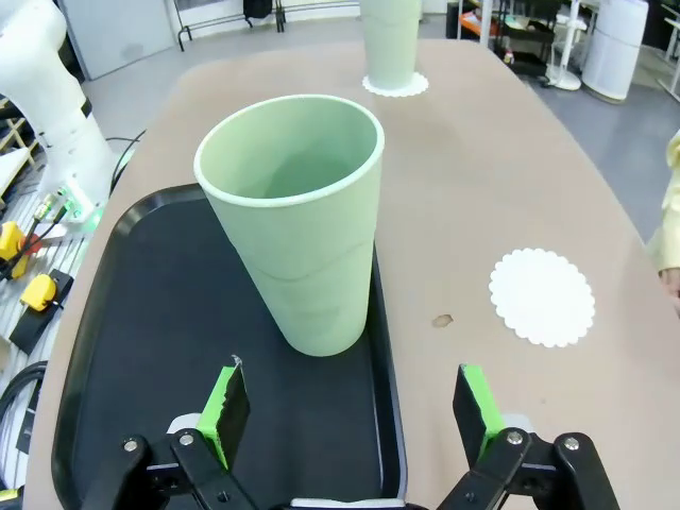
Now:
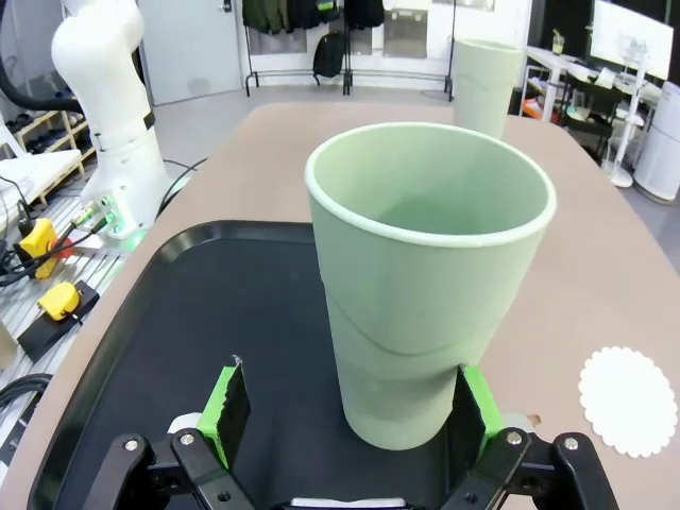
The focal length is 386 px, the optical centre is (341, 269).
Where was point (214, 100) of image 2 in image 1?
[149, 62]
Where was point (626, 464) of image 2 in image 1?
[541, 355]
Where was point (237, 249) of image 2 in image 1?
[180, 212]
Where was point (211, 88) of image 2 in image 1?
[145, 51]
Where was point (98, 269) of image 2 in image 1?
[67, 254]
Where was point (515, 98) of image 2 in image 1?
[452, 13]
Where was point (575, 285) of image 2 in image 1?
[486, 196]
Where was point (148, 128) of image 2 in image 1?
[86, 116]
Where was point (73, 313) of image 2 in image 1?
[54, 301]
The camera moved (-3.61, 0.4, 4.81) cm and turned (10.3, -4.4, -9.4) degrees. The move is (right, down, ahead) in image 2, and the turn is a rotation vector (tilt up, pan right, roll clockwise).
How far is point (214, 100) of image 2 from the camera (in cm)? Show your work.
Same point in image 1: (149, 62)
Lens distortion: too large to triangulate
Depth by eye ≈ 353.0 cm
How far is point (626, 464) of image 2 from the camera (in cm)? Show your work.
Same point in image 1: (541, 355)
Lens distortion: too large to triangulate
Depth by eye ≈ 18.1 cm
